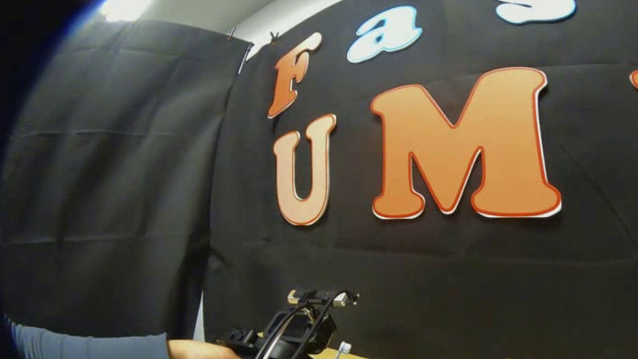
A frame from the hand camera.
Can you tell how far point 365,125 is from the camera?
~24.3 inches

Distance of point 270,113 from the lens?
~37.6 inches

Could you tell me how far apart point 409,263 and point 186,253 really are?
~30.0 inches

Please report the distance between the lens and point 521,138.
~14.4 inches

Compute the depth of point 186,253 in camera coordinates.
~35.7 inches

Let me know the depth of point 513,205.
~14.2 inches

